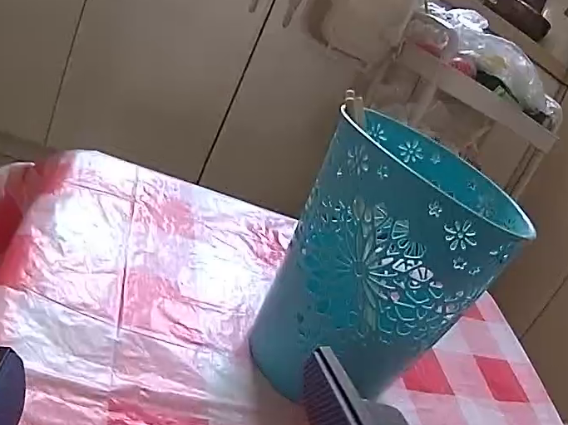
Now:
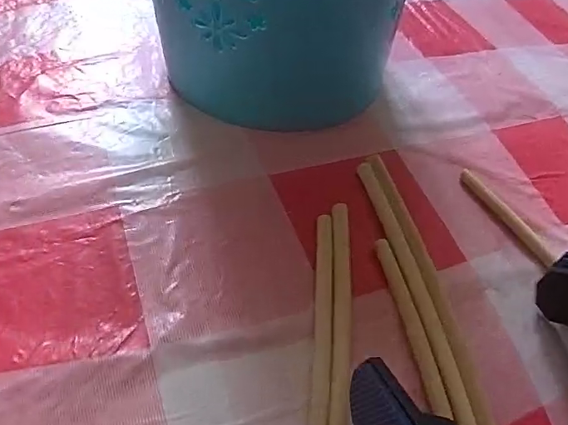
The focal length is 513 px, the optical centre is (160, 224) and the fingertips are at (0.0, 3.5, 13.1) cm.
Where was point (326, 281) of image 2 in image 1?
out of view
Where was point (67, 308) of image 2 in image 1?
out of view
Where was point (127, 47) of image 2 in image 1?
[225, 306]
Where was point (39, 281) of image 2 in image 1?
out of view
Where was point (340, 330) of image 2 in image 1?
out of view
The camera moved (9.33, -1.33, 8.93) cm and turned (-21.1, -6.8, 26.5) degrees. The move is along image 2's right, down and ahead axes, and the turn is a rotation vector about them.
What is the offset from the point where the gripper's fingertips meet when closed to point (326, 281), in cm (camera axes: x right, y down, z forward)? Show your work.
Same point in image 1: out of view, so can't triangulate
Estimated depth ≈ 15.4 cm
Right of the camera ≈ 5.2 cm
Down from the camera ≈ 1.8 cm
Offset = (right, down, depth) - fingertips = (5.2, 1.8, 15.4) - (0.0, 3.5, 13.1) = (5.2, -1.7, 2.3) cm
Is that point where the fingertips would close? no
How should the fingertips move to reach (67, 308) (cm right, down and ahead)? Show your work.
Same point in image 1: out of view, so can't triangulate
Estimated depth ≈ 15.7 cm
Right of the camera = (x - centre x) · depth / focal length = (67 - 160) · 15.7 / 513 = -2.8 cm
Down from the camera = (y - centre y) · depth / focal length = (308 - 224) · 15.7 / 513 = 2.6 cm
Offset = (right, down, depth) - fingertips = (-2.8, 2.6, 15.7) - (0.0, 3.5, 13.1) = (-2.8, -0.9, 2.6) cm
Is that point where the fingertips would close? no
